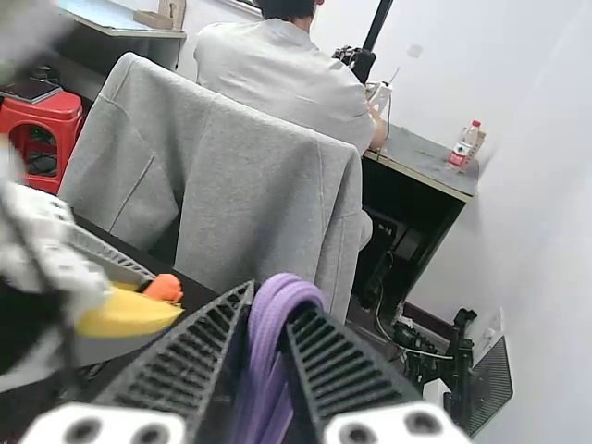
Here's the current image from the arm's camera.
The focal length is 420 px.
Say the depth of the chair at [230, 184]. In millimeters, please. about 772 mm
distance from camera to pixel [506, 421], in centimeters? about 119.3 cm
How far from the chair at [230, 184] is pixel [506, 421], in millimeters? about 1053 mm
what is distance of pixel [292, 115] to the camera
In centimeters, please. about 89.6 cm
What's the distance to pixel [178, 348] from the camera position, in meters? about 0.096 m
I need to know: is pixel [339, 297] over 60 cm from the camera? yes
